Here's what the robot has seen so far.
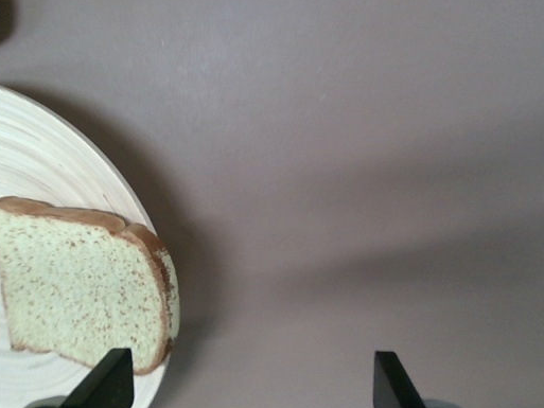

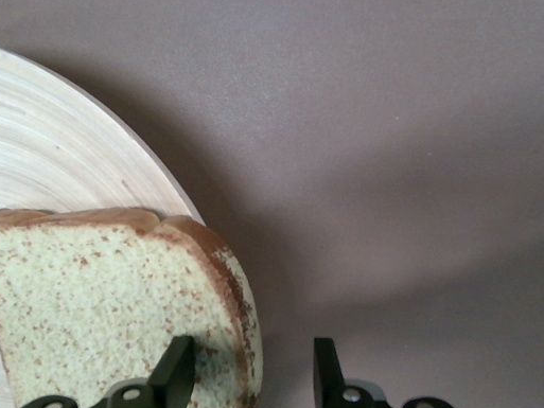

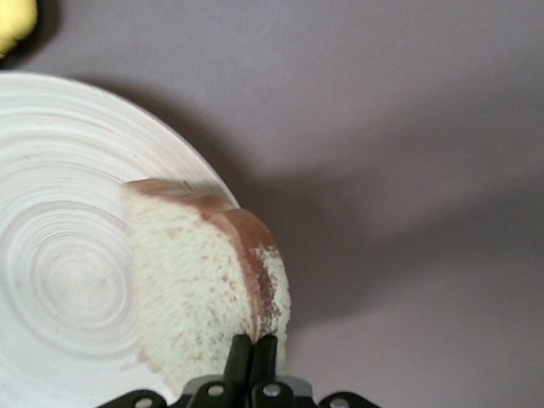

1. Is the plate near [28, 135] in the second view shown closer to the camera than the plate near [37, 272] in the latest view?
Yes
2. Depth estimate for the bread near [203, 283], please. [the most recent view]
170 mm
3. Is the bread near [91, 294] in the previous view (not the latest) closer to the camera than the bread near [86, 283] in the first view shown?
Yes
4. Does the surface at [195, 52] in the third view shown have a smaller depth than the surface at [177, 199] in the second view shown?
No
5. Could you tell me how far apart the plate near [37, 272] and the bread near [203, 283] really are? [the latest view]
213 mm
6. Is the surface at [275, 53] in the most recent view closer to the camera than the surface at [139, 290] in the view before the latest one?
No
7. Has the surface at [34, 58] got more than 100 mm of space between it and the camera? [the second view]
Yes
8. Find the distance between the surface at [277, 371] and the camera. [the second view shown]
209 mm
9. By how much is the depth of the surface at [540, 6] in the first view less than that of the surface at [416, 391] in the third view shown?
71 mm
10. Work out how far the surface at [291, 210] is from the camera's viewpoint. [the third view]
285 mm
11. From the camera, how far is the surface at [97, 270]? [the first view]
260 mm
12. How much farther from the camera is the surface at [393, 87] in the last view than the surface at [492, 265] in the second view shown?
74 mm
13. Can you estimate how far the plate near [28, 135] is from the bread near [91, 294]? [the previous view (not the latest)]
78 mm
